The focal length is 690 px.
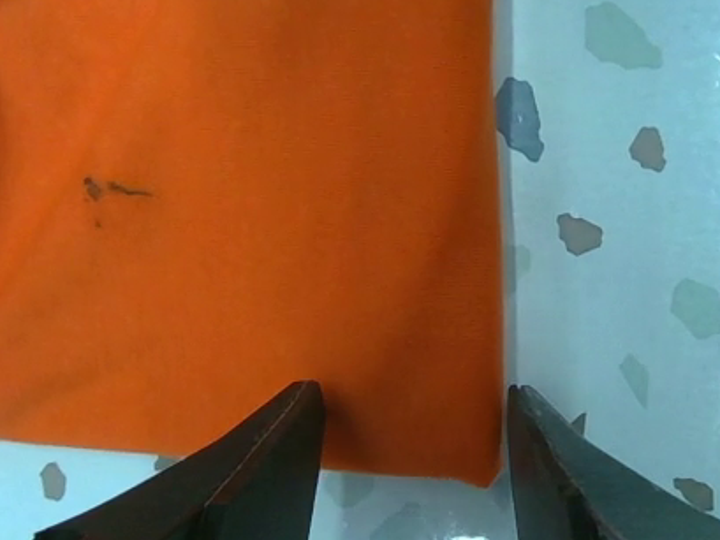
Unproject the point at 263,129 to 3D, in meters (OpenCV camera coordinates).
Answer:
(-0.022, -0.032, 0.163)

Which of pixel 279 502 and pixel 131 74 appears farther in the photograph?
pixel 131 74

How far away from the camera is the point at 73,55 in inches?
6.87

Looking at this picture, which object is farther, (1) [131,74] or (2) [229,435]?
(1) [131,74]

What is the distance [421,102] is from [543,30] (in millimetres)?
33

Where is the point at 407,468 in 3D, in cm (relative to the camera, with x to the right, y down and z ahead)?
(1.1, 4.7, 16.2)

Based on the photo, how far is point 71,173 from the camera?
0.175m

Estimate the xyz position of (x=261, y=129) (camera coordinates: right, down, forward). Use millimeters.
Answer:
(-22, -32, 163)

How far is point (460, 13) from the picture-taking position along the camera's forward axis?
0.496 ft

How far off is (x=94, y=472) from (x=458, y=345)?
0.347 ft

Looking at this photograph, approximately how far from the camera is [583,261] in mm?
152

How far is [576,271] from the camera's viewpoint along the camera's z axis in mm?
153

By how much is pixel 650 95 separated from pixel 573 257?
0.040 m

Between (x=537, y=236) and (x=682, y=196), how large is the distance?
33 millimetres

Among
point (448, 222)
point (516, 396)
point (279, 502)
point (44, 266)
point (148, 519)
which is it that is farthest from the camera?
point (44, 266)

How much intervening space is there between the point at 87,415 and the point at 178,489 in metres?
0.101

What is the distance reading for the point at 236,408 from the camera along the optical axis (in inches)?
6.71

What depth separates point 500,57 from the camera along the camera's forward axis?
157 millimetres

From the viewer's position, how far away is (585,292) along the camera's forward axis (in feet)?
0.499

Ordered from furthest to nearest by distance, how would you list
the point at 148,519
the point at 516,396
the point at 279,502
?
the point at 516,396, the point at 279,502, the point at 148,519

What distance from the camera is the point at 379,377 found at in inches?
6.32

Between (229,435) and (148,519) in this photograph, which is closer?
(148,519)

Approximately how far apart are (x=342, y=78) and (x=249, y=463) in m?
0.092
